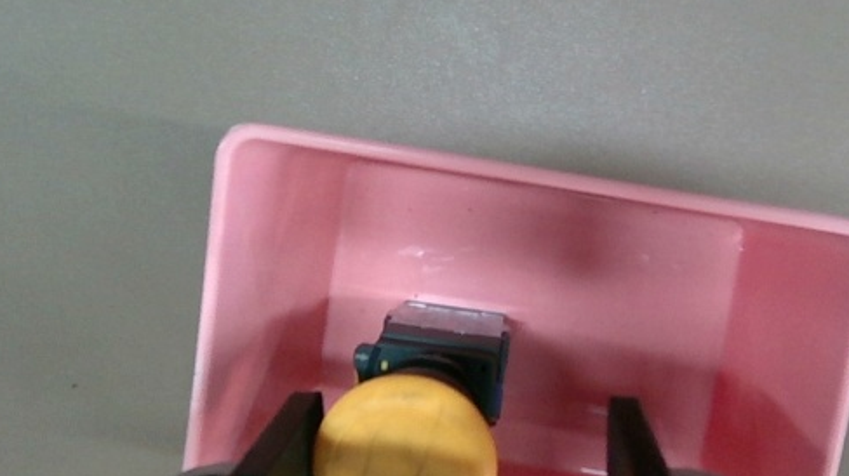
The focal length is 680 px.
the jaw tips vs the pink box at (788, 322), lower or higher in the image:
lower
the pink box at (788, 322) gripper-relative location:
right: 3.3 inches, then up: 0.8 inches, then forward: 0.6 inches
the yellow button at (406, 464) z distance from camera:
5.5 inches
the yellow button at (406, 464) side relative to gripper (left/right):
left
